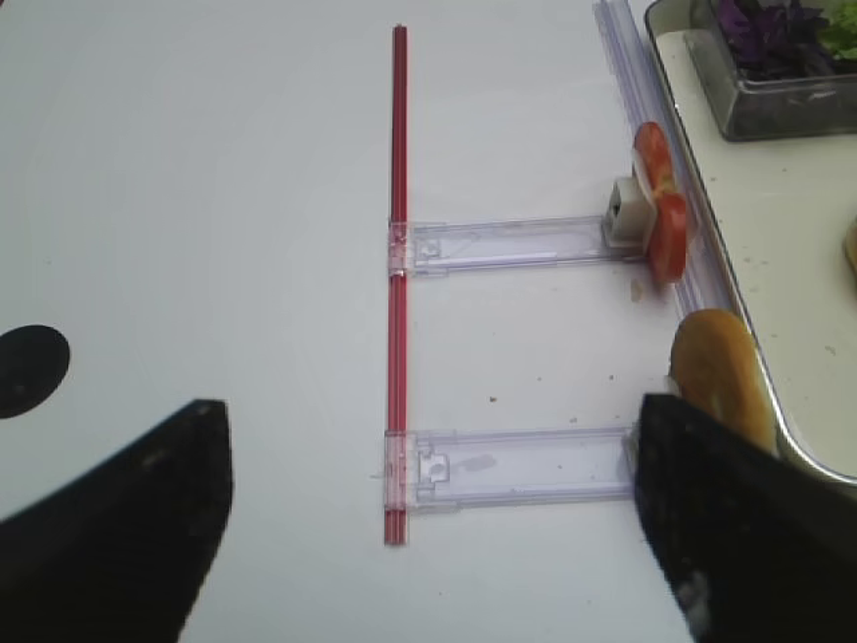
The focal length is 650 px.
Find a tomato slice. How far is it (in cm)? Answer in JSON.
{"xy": [667, 241], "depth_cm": 33.8}
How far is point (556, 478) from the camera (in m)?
0.324
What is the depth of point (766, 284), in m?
0.374
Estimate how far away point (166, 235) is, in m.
0.429
